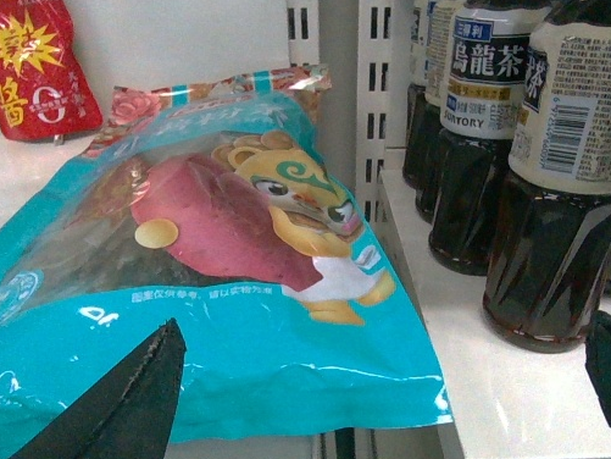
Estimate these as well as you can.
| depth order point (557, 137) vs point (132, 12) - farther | point (132, 12) |
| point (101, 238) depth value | 242 mm |
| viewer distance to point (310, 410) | 179 mm |
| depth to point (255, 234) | 228 mm |
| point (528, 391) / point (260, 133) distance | 216 mm |
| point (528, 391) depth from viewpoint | 254 mm |
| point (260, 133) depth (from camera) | 316 mm |
